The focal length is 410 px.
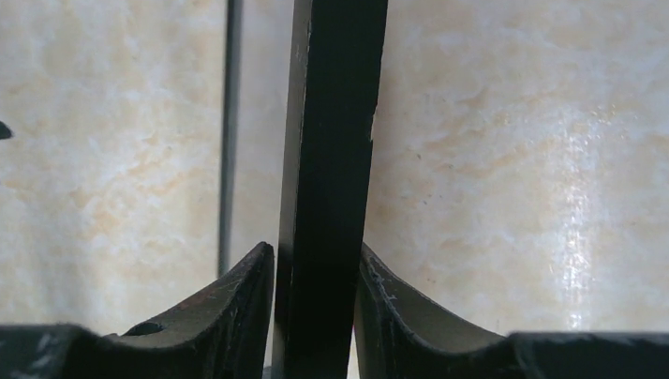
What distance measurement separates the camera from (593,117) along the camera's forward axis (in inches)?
12.72

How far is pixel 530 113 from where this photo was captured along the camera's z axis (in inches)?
13.25

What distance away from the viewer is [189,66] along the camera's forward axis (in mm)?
430

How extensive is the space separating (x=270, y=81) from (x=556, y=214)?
28.8cm

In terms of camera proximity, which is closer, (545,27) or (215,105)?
(545,27)

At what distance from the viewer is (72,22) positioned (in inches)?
18.59

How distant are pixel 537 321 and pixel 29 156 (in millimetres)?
640

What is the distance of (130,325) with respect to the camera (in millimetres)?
525

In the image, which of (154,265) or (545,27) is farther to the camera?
(154,265)

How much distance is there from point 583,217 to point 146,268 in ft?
1.560

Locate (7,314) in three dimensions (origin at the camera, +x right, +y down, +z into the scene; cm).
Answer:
(-50.9, 19.5, 60.7)

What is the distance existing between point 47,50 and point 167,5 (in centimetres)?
19.3

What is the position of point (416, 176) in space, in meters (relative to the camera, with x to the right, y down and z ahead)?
(0.075, -0.012, 0.375)

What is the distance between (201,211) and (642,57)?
428 millimetres

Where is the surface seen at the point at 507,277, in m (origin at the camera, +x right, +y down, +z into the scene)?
(0.154, 0.078, 0.364)

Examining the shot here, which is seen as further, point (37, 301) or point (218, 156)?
point (37, 301)

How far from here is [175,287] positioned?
489 mm

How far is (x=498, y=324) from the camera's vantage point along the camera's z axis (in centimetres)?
37.3

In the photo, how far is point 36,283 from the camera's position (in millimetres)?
574

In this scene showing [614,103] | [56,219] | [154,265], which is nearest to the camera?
[614,103]

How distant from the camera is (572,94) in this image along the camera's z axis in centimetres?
32.5

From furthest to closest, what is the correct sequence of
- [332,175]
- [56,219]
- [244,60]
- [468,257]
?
1. [56,219]
2. [244,60]
3. [468,257]
4. [332,175]

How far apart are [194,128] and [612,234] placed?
40.9cm
